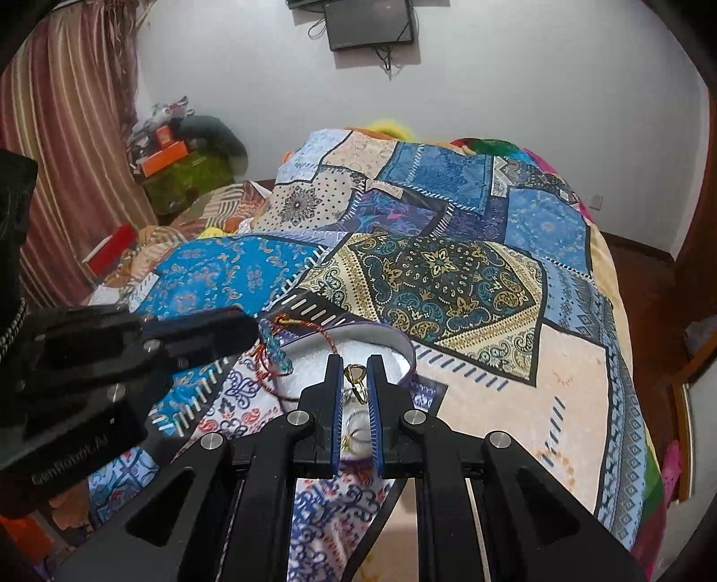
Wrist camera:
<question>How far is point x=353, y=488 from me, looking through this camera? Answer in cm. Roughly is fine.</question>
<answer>In camera coordinates, point x=353, y=488 has a depth of 14 cm.</answer>
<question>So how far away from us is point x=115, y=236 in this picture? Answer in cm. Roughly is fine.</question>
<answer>Point x=115, y=236 lies at roughly 87 cm from the camera.</answer>
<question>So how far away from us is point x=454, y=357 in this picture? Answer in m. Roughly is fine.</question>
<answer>Seen from the camera, point x=454, y=357 lies at a depth of 0.21 m.</answer>
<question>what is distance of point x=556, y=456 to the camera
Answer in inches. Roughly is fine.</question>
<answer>The range from the camera to point x=556, y=456 is 5 in.</answer>
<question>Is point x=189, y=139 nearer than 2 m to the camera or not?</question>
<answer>Yes.</answer>
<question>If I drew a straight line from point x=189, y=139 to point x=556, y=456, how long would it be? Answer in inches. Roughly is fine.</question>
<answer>The distance separating point x=189, y=139 and point x=556, y=456 is roughly 71 in.</answer>
